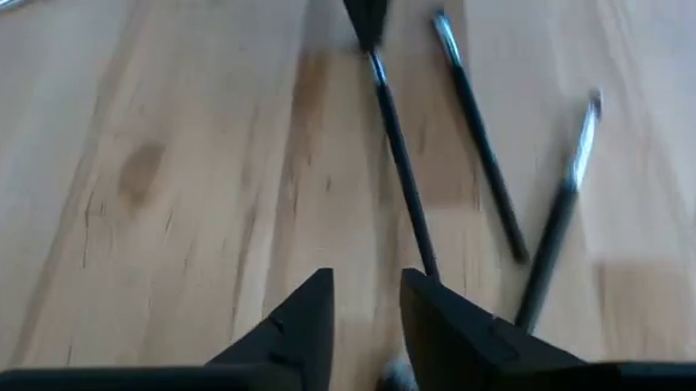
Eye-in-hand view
Operator: Does a band rising from the image's bottom edge touch the thin makeup brush seen at (367, 22) before it touches the dark handle seen at (562, 210)?
Robot: no
Operator: After turning the image a quarter turn clockwise, would the dark handle seen at (562, 210) sit above or below the thin makeup brush seen at (367, 22)?
Robot: below
Operator: Were the photo printed and hung upside down on a wall, which of the dark handle seen at (562, 210) or the thin makeup brush seen at (367, 22) would be seen nearer the floor?
Robot: the thin makeup brush
Operator: In a frame centered on the dark handle seen at (562, 210) with image x pointing right, is the x coordinate of the thin makeup brush seen at (367, 22) negative or positive?
Robot: negative
